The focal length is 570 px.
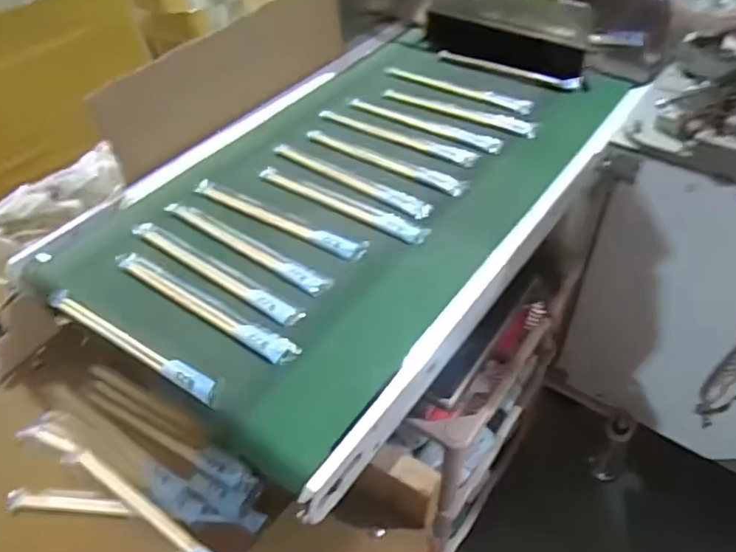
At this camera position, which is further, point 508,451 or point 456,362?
point 508,451

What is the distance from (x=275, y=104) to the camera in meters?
0.79

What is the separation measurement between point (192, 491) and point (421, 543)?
210 mm

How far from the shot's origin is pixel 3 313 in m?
0.61

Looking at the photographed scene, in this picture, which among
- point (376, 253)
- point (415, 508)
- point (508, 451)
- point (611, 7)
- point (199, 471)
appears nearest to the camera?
point (415, 508)

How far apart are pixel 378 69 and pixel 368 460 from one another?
584mm

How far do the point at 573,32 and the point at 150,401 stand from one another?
72.1cm

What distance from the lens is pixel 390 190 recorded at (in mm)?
638

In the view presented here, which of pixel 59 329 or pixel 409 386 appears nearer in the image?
pixel 409 386

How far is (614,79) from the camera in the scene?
80.4 centimetres

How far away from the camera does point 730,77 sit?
25.21 inches

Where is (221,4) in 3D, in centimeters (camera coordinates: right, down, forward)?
(-37.3, -68.9, 145.3)

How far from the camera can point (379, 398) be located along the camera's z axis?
465 mm

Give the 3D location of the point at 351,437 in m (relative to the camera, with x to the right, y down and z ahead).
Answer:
(-0.013, 0.126, 0.444)

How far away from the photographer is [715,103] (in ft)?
2.25

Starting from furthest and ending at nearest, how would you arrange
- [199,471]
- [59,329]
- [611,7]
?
[611,7] > [59,329] > [199,471]

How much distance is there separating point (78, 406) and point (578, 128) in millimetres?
661

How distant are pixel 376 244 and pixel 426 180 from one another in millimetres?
112

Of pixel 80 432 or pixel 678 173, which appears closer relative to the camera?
pixel 80 432

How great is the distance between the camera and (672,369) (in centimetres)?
85.5

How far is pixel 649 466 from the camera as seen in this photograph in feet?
3.27

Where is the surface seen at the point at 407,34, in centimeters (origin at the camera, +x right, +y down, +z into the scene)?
(6.4, -39.0, 92.0)

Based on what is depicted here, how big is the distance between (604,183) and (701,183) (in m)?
0.11
